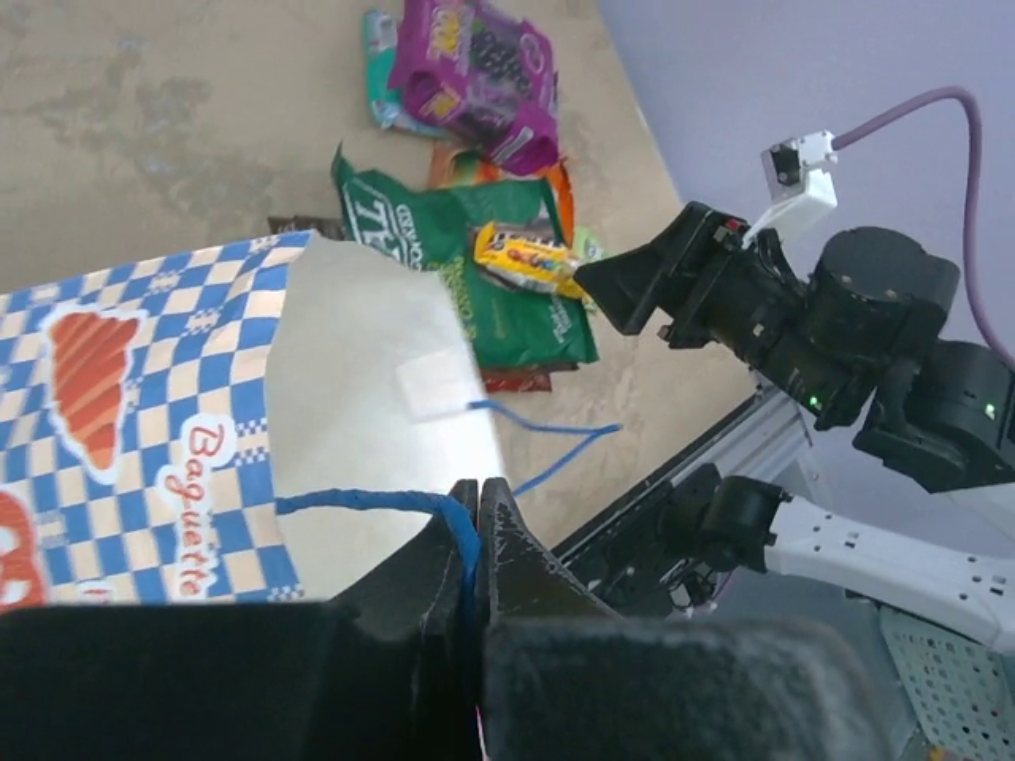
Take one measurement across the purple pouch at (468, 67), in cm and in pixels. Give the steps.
Real size ≈ 16.4 cm
Edge pixels: (399, 28), (556, 118)
Size in pixels = √((556 - 399)² + (118 - 28)²) = 181 px
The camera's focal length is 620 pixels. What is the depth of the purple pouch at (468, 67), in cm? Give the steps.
Distance from the camera = focal length × real size / size in pixels = 620 × 16.4 / 181 = 56.2 cm
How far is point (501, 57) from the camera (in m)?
0.570
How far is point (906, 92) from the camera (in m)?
0.605
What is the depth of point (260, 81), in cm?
54.1
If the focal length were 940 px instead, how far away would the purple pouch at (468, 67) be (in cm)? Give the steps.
Distance from the camera = focal length × real size / size in pixels = 940 × 16.4 / 181 = 85.2 cm
